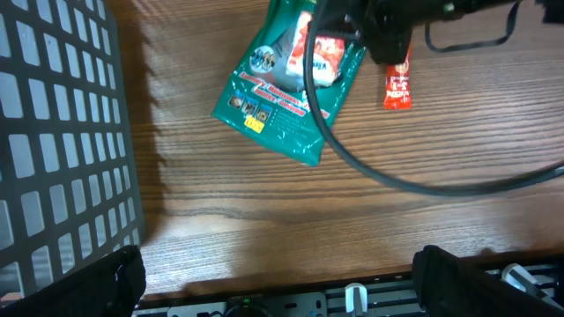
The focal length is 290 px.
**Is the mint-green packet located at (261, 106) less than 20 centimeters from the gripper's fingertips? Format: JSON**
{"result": false}

